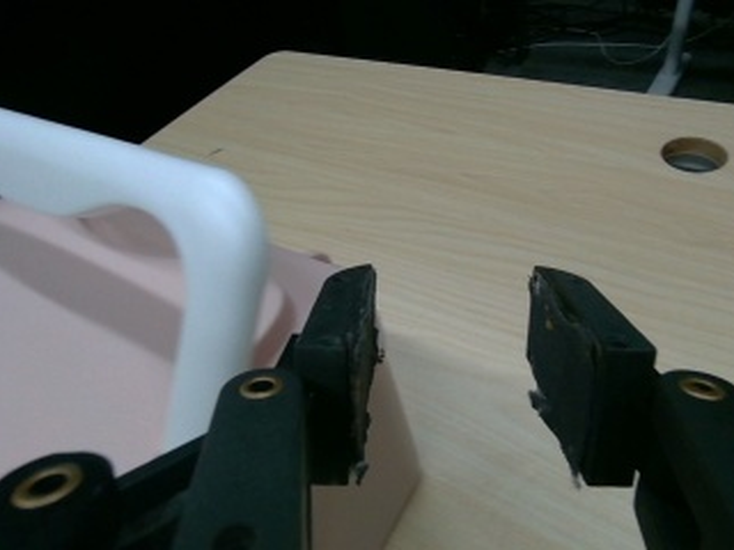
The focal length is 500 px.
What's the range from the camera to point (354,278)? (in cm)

9.8

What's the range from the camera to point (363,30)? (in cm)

160.4

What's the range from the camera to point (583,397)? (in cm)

7.5

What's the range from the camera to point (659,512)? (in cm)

6.7

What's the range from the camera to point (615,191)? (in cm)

37.5

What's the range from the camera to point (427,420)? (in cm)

28.7

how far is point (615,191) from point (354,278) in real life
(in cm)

34.6

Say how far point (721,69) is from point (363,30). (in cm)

116.9

